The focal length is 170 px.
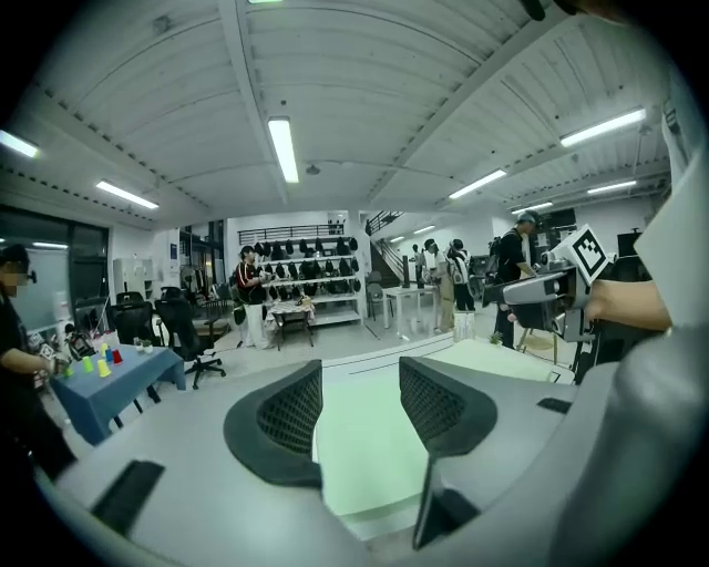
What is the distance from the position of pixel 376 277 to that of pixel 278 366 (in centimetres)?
296.7

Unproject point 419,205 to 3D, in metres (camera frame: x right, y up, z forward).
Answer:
(1.684, 2.032, 4.159)

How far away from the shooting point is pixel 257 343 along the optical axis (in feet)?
7.739

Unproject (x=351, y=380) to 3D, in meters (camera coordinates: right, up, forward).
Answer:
(-0.017, -0.338, 0.516)

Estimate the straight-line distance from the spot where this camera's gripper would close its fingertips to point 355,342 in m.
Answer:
2.625

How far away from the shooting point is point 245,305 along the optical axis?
2313 millimetres

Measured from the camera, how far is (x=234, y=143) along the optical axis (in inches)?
56.81

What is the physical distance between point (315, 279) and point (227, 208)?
2656 millimetres

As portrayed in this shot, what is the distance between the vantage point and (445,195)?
3728mm

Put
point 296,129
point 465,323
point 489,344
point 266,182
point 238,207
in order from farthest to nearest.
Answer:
point 238,207
point 266,182
point 296,129
point 465,323
point 489,344

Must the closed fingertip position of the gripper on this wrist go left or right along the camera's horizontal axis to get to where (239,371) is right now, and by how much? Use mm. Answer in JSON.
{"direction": "left", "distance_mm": 1484}

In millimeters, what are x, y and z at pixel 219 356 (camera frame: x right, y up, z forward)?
(-2089, -1156, 2013)

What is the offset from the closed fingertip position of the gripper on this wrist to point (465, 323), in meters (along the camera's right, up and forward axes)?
(0.497, -0.149, 0.577)

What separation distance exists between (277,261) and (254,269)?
1.727ft

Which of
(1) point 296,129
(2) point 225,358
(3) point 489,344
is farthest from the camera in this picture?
(2) point 225,358

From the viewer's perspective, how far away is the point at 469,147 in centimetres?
186.9

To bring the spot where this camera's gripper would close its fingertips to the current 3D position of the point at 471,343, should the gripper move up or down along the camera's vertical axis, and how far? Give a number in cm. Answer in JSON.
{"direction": "down", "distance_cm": 17.8}

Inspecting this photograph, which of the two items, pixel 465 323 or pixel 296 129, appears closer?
pixel 465 323

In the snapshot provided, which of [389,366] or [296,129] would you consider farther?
[296,129]

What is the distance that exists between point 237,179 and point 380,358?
333.4cm

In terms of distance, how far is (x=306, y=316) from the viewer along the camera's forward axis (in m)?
2.427

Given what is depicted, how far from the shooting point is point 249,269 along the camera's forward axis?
234.7 centimetres

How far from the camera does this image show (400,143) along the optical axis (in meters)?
1.940

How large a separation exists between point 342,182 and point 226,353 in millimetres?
3671

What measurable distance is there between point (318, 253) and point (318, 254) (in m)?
0.022

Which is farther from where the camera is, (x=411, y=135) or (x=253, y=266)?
(x=253, y=266)

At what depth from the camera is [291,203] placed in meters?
3.520
